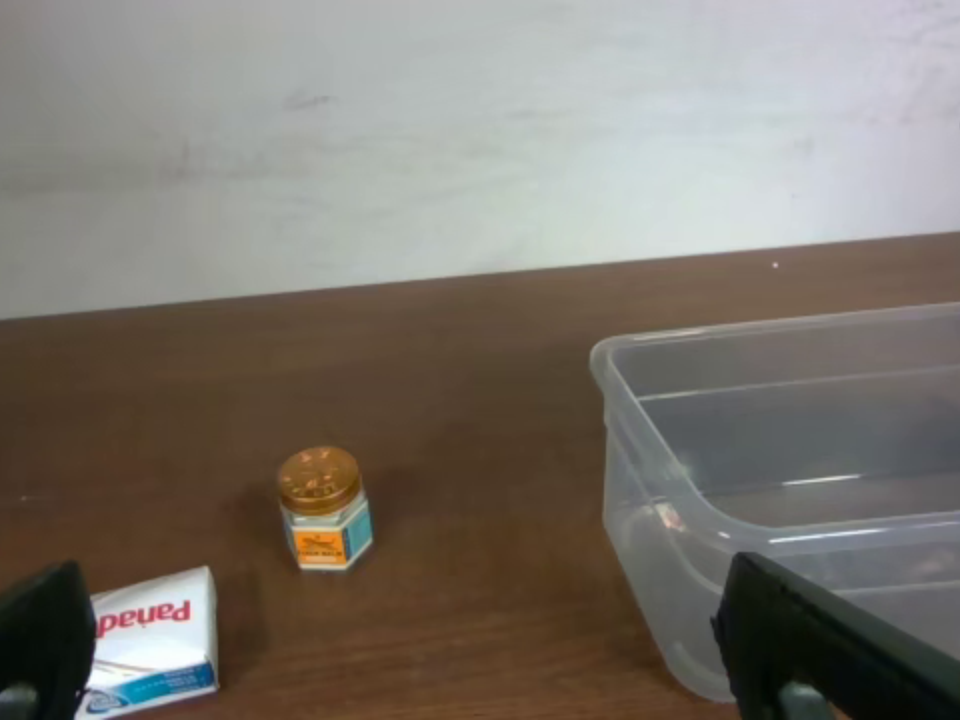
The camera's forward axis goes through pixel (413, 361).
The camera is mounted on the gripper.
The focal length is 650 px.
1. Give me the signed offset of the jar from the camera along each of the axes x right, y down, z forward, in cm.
(-4.3, 5.3, 29.9)
